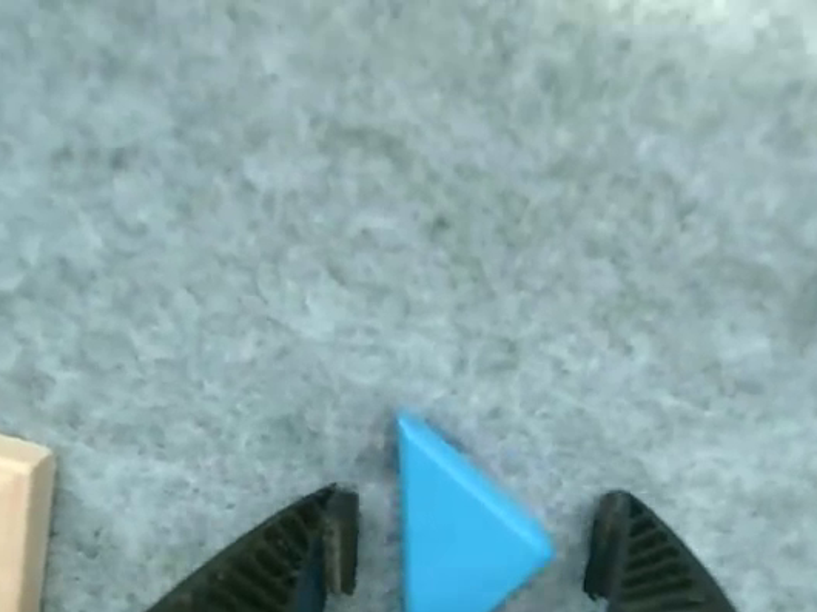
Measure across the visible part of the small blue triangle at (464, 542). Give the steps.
Actual size ≈ 2.3 cm
Edges: (405, 545), (548, 540)
Size in pixels = √((548 - 405)² + (545 - 540)²) = 143 px
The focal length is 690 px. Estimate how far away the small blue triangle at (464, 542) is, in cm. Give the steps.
Distance = focal length · actual size / size in pixels = 690 · 2.3 / 143 = 11.1 cm
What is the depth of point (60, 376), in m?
0.11
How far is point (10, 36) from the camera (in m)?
0.10
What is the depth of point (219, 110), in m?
0.10
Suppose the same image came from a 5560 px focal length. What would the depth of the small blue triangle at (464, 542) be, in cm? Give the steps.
Distance = focal length · actual size / size in pixels = 5560 · 2.3 / 143 = 89.4 cm
